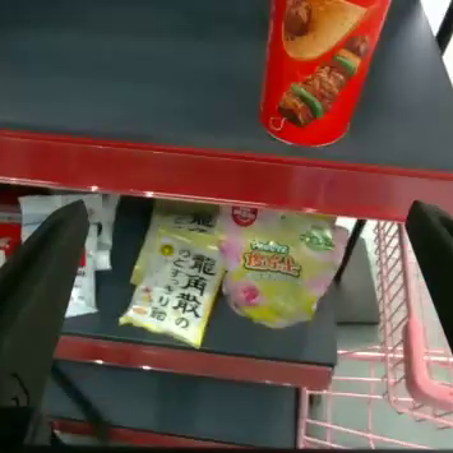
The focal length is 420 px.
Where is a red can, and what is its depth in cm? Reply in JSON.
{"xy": [324, 64], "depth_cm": 24.0}
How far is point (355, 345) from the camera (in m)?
1.132
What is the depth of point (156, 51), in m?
0.371
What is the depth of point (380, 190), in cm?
29.7
